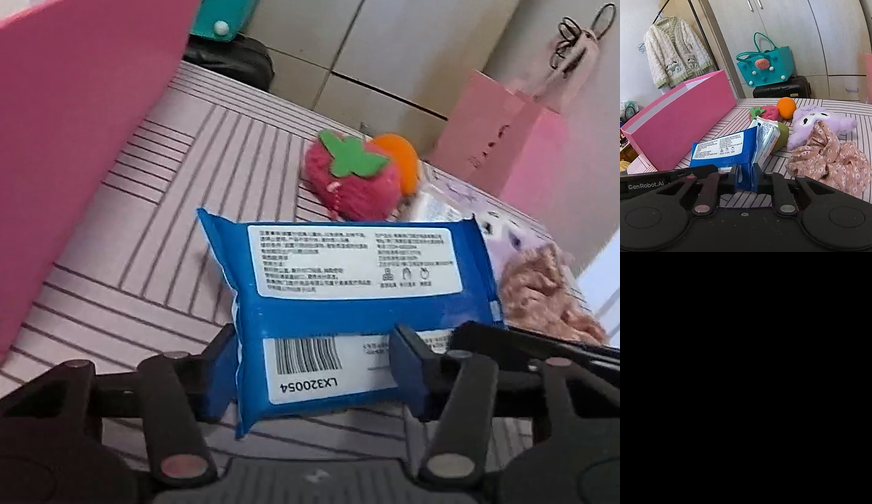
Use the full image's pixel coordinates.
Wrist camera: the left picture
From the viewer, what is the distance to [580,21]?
27.41 inches

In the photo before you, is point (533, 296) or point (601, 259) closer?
point (533, 296)

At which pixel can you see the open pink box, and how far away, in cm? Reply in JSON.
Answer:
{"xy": [52, 145], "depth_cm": 11.8}

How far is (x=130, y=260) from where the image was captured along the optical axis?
0.182m

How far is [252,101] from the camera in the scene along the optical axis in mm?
350

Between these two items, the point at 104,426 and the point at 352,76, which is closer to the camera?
the point at 104,426

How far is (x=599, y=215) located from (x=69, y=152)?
2.151 ft

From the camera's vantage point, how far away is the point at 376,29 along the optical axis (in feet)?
3.101

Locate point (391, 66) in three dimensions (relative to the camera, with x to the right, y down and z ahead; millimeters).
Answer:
(192, -440, 1005)

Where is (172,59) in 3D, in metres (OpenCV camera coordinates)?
(-0.093, -0.129, 0.277)

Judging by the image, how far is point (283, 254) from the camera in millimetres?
162

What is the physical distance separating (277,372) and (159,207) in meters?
0.110

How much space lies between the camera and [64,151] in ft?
0.425

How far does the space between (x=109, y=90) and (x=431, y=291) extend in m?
0.149

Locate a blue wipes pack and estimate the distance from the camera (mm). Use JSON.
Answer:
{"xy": [351, 266], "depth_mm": 169}

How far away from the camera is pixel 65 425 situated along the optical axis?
67 millimetres

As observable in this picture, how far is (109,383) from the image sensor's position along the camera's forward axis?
0.298 ft

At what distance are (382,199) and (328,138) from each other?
0.049 meters

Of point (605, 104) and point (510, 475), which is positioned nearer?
point (510, 475)
